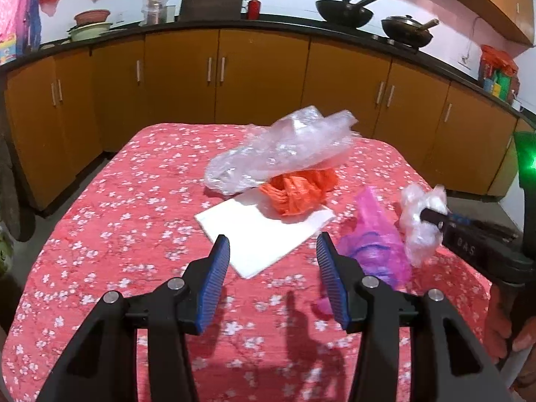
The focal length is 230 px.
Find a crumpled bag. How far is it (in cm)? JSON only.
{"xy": [296, 188], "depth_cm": 21.7}
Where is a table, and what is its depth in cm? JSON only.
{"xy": [89, 274], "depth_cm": 14.4}
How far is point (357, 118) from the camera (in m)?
0.992
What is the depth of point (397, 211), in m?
0.276
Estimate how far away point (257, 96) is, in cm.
95.4
